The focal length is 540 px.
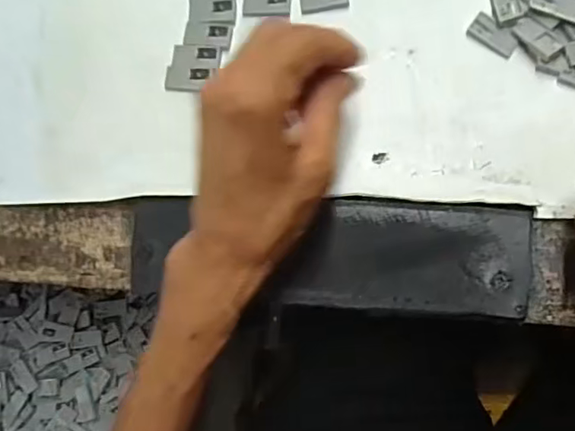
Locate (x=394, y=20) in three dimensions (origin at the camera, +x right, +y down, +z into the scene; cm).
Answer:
(6.3, -11.1, 31.4)

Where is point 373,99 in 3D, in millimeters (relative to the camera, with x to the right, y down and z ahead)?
(50, -64, 304)

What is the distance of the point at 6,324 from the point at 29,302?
0.097ft

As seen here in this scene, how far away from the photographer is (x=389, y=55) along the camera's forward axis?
0.31 metres

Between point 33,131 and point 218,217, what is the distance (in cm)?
17.5

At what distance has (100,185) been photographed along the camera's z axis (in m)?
0.32

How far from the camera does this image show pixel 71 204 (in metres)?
0.33

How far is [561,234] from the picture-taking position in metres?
0.28

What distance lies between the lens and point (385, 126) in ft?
0.99

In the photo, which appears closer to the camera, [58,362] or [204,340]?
[204,340]

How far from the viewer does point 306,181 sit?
0.740ft

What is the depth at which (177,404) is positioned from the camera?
237 mm

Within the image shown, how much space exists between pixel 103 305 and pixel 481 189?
34.5 cm

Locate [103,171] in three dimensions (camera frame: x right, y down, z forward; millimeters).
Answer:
(-105, -24, 324)

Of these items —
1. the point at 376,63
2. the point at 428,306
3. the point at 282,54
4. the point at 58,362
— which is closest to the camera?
the point at 282,54

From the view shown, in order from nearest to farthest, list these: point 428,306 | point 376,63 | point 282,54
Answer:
point 282,54, point 428,306, point 376,63

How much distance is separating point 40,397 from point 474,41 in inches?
17.19

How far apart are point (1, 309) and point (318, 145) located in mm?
396

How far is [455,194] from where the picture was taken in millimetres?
279

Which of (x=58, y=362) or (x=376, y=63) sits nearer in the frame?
(x=376, y=63)

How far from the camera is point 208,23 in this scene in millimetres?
328

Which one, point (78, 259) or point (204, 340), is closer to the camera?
point (204, 340)

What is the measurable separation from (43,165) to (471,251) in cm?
25.2
